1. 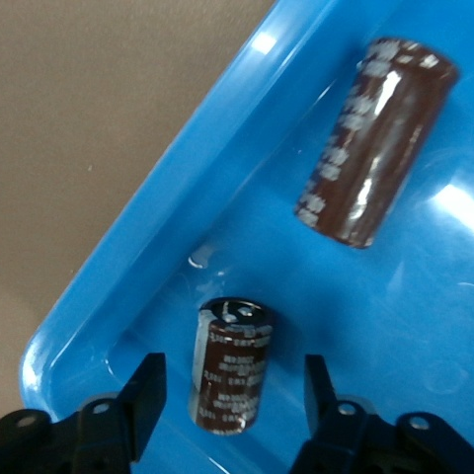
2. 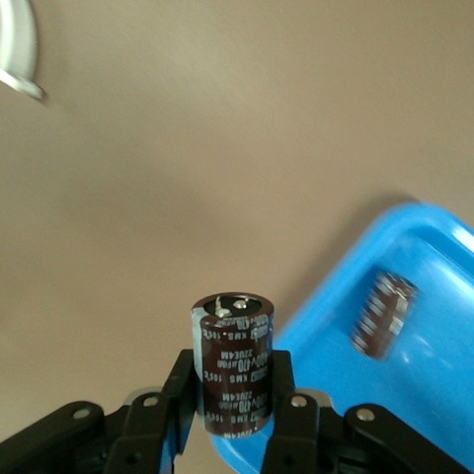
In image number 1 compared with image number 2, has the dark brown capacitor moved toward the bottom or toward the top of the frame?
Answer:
Toward the top
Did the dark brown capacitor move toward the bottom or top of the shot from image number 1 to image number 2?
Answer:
Bottom
